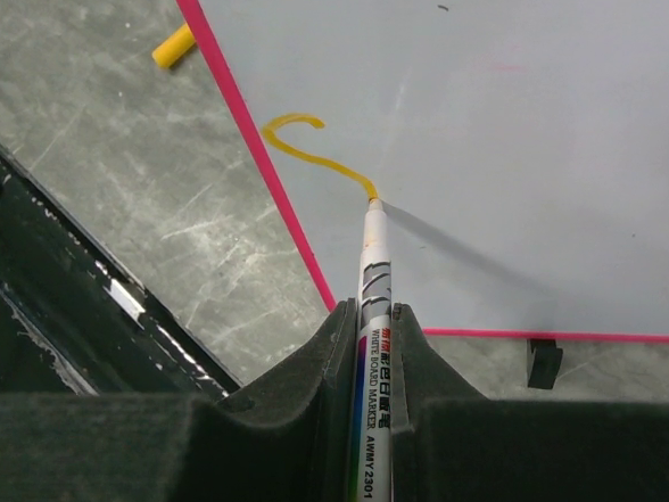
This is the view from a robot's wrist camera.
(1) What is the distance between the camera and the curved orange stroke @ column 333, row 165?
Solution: 17.0cm
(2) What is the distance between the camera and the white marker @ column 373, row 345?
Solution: 10.5cm
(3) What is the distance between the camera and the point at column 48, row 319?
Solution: 34.6cm
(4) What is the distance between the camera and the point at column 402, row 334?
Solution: 11.0cm
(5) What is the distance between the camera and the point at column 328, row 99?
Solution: 14.7cm
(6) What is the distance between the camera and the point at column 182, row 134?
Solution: 32.3cm
